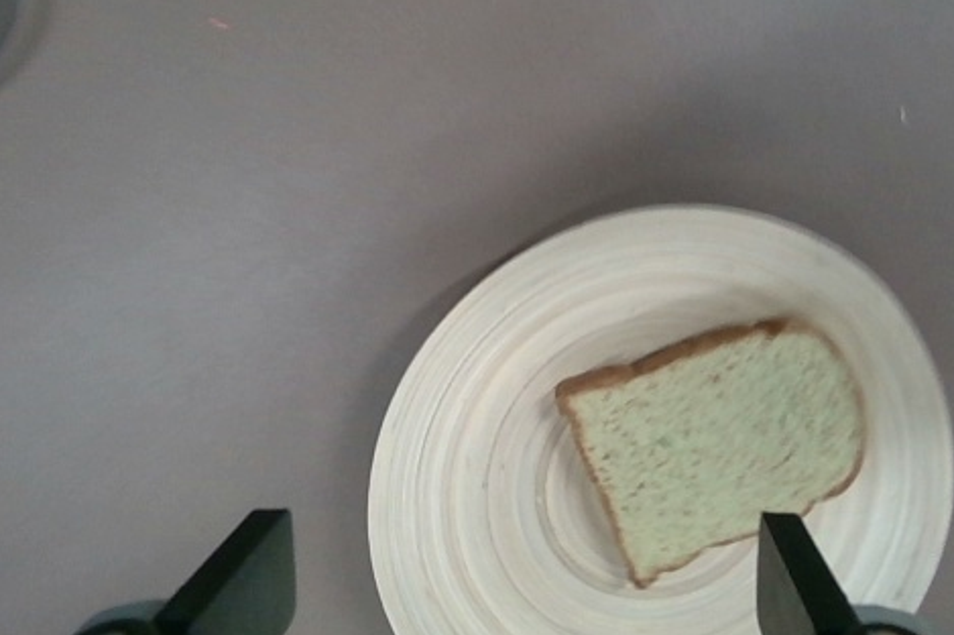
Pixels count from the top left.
Operator: Is the plate @ 513,607 less than 60cm from where the fingers end? (Y/N)
Robot: Y
